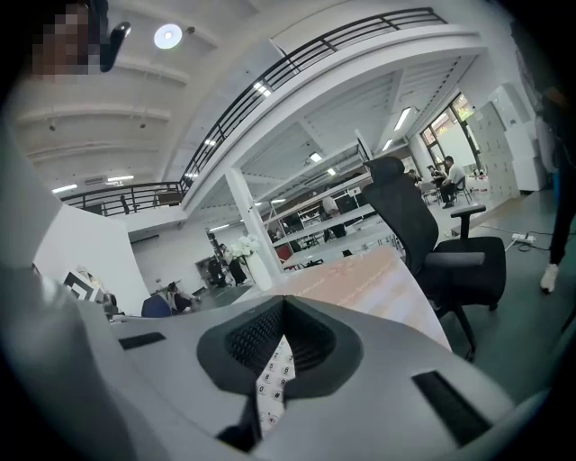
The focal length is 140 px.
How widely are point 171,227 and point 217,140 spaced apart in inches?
132.04

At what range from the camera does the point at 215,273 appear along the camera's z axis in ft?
12.83

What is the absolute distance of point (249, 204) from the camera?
2.26m

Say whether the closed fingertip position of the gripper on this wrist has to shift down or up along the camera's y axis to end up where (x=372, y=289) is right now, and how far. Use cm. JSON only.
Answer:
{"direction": "down", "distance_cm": 8.8}

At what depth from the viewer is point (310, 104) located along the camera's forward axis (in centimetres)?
137.4

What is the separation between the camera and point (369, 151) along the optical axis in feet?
4.16

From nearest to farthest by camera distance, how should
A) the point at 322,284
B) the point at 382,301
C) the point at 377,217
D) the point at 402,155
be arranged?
the point at 382,301 < the point at 322,284 < the point at 377,217 < the point at 402,155

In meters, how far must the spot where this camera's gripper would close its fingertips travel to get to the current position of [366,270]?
0.36

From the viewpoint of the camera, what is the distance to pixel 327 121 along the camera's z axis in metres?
2.15

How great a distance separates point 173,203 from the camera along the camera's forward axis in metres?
3.44

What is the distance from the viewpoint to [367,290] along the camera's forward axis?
0.28 m

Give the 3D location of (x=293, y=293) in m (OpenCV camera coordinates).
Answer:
(0.025, 0.218, 0.436)

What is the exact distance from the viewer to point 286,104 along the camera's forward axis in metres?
1.44

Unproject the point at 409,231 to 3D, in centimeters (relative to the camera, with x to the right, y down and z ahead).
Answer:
(61.9, 1.1, 54.9)

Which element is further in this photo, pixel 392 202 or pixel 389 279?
pixel 392 202

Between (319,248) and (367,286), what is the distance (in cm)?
203.8

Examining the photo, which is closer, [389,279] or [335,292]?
[389,279]

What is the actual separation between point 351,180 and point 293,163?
257.6 cm

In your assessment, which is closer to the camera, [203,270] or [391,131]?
[391,131]

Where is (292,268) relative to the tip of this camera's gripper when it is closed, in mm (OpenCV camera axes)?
(126, 795, 2776)

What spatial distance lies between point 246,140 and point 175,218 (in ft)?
9.99

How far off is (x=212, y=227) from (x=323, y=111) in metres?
4.94

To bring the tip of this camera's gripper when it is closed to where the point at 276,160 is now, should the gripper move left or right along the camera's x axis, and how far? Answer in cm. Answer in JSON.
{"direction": "left", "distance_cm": 23.6}

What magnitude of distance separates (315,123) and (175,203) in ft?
14.50

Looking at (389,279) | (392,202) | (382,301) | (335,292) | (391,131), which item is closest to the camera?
(382,301)

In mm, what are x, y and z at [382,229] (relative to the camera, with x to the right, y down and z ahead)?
(1310, -8, 1621)

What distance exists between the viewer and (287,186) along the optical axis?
218.6cm
